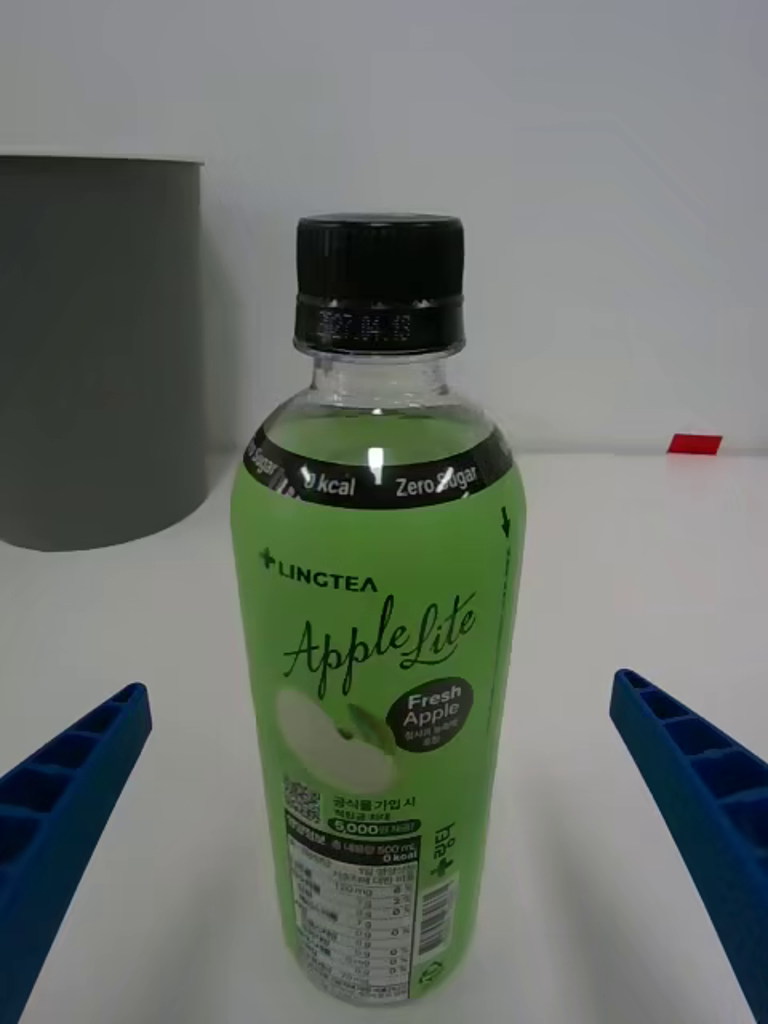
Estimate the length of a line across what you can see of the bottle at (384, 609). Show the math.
True size ≈ 5.4 cm
Edges: (242, 609), (514, 609)
Apparent size = 514 − 242 = 272 px
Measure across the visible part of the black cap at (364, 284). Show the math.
True size ≈ 2.7 cm
Edges: (300, 284), (461, 284)
Apparent size = 461 − 300 = 161 px
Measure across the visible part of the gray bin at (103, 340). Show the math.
True size ≈ 22.2 cm
Edges: (103, 159), (103, 544)
Apparent size = 544 − 159 = 385 px
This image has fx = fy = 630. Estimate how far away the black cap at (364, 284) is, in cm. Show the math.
Depth = focal length × true size / apparent size = 630 × 2.7 / 161 = 10.6 cm
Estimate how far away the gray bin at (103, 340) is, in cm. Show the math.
Depth = focal length × true size / apparent size = 630 × 22.2 / 385 = 36.3 cm
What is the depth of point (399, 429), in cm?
10.9
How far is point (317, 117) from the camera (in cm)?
44.0
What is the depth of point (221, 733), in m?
0.268
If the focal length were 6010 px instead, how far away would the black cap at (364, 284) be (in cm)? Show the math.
Depth = focal length × true size / apparent size = 6010 × 2.7 / 161 = 100.8 cm
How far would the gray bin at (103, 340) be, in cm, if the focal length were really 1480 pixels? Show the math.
Depth = focal length × true size / apparent size = 1480 × 22.2 / 385 = 85.3 cm
